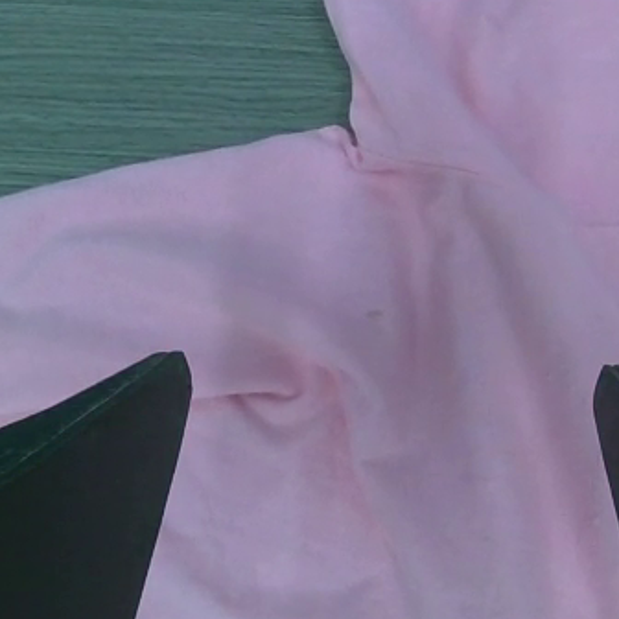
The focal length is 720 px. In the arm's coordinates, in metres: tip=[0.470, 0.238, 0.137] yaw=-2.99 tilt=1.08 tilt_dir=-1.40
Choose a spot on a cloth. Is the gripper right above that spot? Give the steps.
Cloth: pixel (601, 166)
Going straight down, the gripper lands at: (402, 409)
Gap right in the picture ≈ 0.073 m
Gap up in the picture ≈ 0.089 m
Picture right, in the arm's axes = (cos(yaw), sin(yaw)) = (cos(-2.99), sin(-2.99)) = (-0.989, -0.151)
Picture up, in the arm's axes = (-sin(yaw), cos(yaw)) = (0.151, -0.989)
Move = gap right × picture right + gap up × picture up = 0.073 × (-0.989, -0.151) + 0.089 × (0.151, -0.989) = (-0.059, -0.099) m
Target = tip + move = (0.470, 0.238) + (-0.059, -0.099) = (0.411, 0.139) m
Length of the move = √((-0.059)² + (-0.099)²) = 0.115 m
Lined up (within 0.02 m)? 0.115 ≥ 0.02, so no
